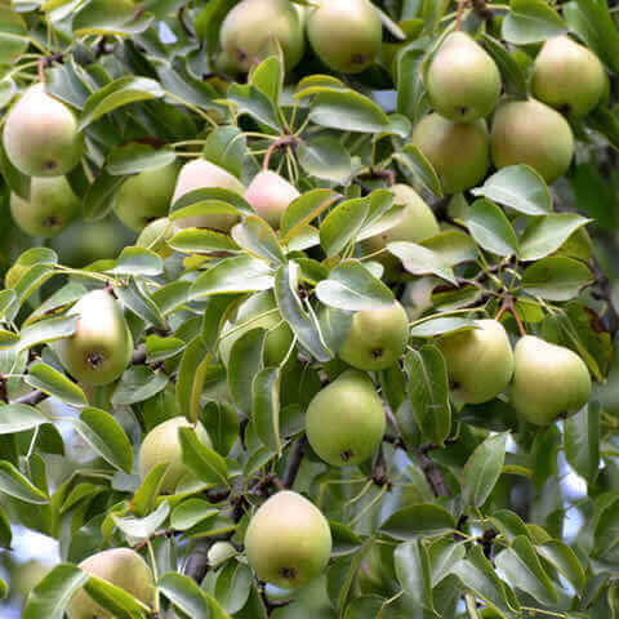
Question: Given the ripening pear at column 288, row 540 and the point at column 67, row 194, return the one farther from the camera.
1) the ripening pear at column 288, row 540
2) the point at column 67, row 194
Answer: 2

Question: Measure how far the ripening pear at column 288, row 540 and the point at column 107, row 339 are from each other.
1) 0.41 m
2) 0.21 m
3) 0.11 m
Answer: 2

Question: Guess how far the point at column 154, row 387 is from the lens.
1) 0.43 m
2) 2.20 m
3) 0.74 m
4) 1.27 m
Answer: 4

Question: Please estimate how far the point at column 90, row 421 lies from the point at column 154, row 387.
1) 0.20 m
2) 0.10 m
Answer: 2

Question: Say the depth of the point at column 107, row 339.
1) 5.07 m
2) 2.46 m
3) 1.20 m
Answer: 3

